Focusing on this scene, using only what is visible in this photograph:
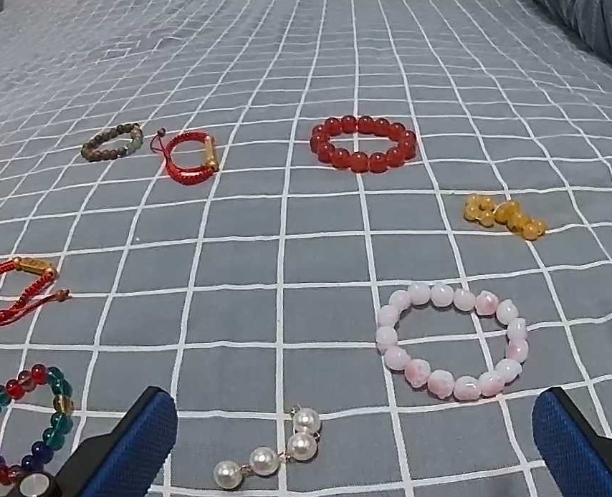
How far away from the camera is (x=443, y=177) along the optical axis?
0.291 meters

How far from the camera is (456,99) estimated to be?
386 millimetres

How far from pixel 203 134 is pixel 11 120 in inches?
13.22

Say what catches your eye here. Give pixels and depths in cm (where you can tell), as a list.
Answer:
- pink bead bracelet (452, 342)
- amber beads (504, 218): 25.7 cm

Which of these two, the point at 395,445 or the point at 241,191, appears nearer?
the point at 395,445

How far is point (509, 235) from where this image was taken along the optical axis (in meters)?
0.249

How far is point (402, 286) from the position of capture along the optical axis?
228mm

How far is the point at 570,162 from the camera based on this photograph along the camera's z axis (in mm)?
293

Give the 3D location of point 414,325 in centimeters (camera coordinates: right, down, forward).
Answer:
(5.3, 3.8, 21.0)

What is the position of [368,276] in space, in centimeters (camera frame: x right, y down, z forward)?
(3.3, 1.5, 23.4)

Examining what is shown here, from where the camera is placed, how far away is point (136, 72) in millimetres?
522

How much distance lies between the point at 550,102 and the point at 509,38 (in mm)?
262

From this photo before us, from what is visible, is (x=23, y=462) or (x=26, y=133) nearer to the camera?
(x=23, y=462)

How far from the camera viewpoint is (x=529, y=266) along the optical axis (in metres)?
0.230

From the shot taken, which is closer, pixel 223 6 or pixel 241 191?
pixel 241 191

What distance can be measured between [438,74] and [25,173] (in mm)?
435

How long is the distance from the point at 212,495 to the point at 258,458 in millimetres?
26

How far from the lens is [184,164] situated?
32.6cm
